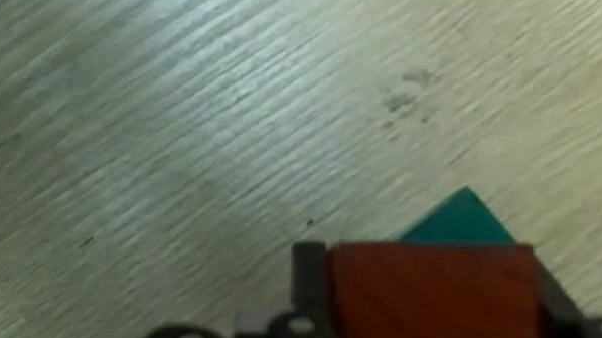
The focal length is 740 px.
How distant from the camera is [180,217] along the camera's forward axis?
239mm

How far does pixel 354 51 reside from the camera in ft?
0.802

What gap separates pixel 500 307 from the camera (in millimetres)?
141

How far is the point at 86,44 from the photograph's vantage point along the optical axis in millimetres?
249

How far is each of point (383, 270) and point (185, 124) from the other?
11.7 cm

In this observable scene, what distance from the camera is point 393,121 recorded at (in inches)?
9.48

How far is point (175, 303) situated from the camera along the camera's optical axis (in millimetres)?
235

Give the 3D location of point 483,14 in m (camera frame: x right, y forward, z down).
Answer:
(0.058, 0.244, -0.049)

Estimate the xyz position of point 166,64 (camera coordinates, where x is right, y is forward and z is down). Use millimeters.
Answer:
(-45, 247, -34)

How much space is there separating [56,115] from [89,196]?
0.098 feet

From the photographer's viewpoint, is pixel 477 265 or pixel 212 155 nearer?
pixel 477 265

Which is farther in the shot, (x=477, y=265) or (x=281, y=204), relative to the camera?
(x=281, y=204)

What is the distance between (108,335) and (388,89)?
12.1 centimetres

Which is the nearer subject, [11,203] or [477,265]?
[477,265]

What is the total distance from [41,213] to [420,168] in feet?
0.410

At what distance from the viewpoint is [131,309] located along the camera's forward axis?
0.236m

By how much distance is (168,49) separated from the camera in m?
0.248

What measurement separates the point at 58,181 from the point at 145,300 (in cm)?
4.9

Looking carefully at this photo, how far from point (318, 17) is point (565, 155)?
0.295ft

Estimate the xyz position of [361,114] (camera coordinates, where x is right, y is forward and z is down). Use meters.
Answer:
(0.019, 0.241, -0.017)

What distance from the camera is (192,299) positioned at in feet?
0.772
